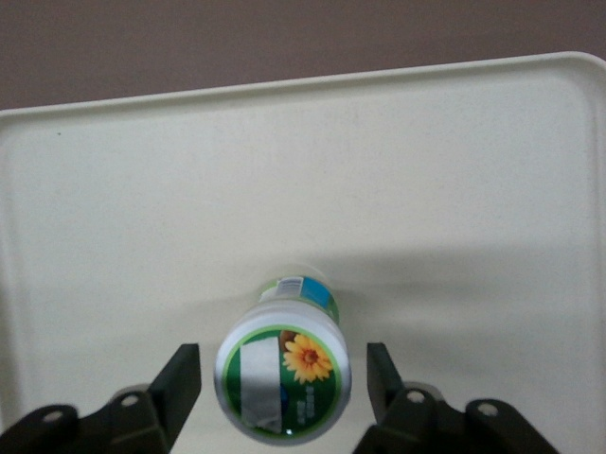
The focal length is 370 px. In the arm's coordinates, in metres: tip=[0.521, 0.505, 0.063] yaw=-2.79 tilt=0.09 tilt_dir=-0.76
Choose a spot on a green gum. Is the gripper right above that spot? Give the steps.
Green gum: at (283, 379)
Going straight down, the gripper lands at: (284, 352)
Offset right in the image: about 0.000 m
Offset up in the image: about -0.006 m
Image right, in the arm's axes = (cos(yaw), sin(yaw)) = (cos(-2.79), sin(-2.79)) = (-0.939, -0.344)
Image up, in the arm's axes = (-sin(yaw), cos(yaw)) = (0.344, -0.939)
Move = offset right * image right + offset up * image up = 0.000 * (-0.939, -0.344) + (-0.006) * (0.344, -0.939) = (-0.002, 0.006) m
Target = tip + move = (0.521, 0.505) + (-0.002, 0.006) = (0.519, 0.511) m
Distance to move = sqrt((-0.002)^2 + 0.006^2) = 0.006 m
Lined up (within 0.02 m)? 0.006 < 0.02, so yes
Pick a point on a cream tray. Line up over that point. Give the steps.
Cream tray: at (472, 190)
Going straight down, the gripper lands at: (284, 352)
Offset right in the image: about 0.106 m
Offset up in the image: about 0.070 m
Image right, in the arm's axes = (cos(yaw), sin(yaw)) = (cos(-2.79), sin(-2.79)) = (-0.939, -0.344)
Image up, in the arm's axes = (-sin(yaw), cos(yaw)) = (0.344, -0.939)
Move = offset right * image right + offset up * image up = 0.106 * (-0.939, -0.344) + 0.070 * (0.344, -0.939) = (-0.075, -0.102) m
Target = tip + move = (0.521, 0.505) + (-0.075, -0.102) = (0.446, 0.403) m
Distance to move = sqrt((-0.075)^2 + (-0.102)^2) = 0.127 m
Lined up to begin with (within 0.02 m)? 0.127 >= 0.02, so no
